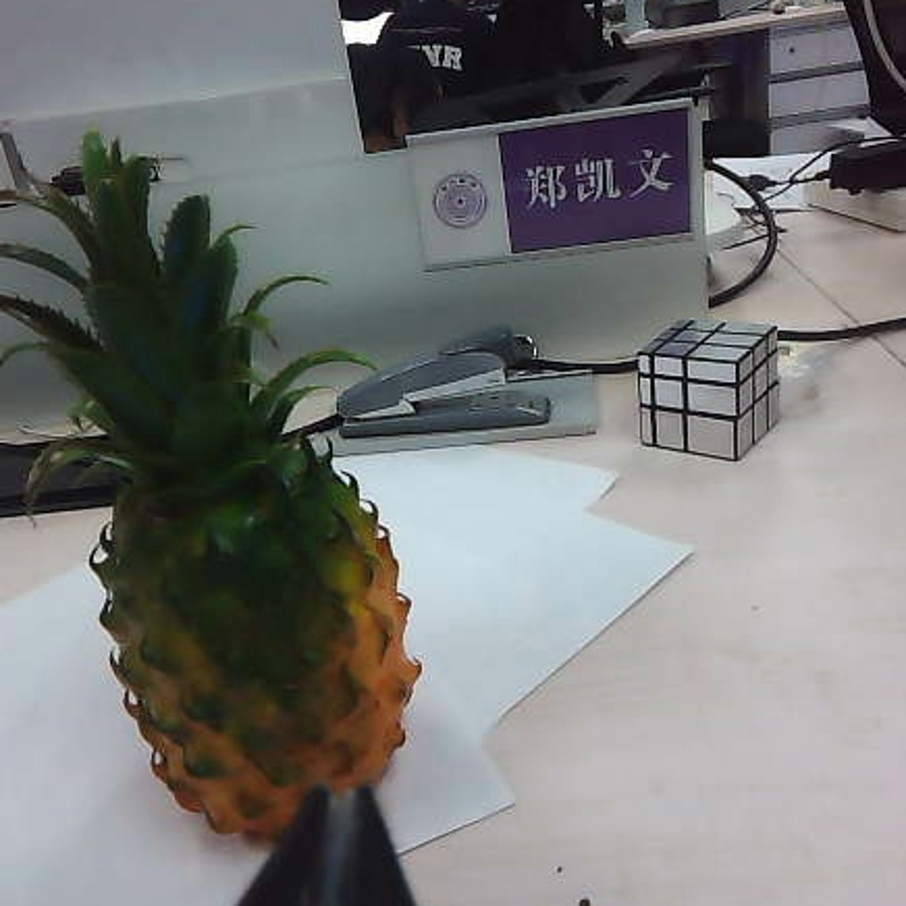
**Question:** What's nearer the fingertips, the pineapple or the silver cube?
**Answer:** The pineapple.

